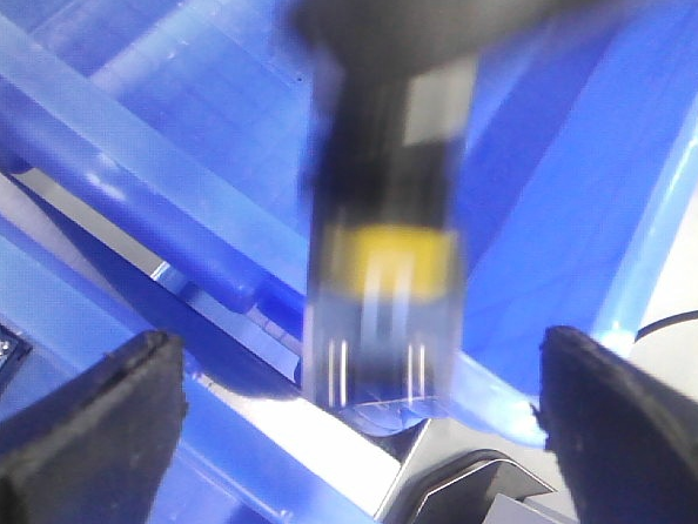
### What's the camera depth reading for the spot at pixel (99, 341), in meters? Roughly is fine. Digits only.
0.17

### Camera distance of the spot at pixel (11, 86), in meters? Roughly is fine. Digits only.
0.18

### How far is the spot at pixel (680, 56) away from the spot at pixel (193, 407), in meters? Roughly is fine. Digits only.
0.29

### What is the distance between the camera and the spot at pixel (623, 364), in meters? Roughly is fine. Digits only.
0.09

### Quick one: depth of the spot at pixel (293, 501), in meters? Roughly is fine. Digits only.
0.17

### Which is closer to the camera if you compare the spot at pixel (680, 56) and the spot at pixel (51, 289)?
spot at pixel (51, 289)

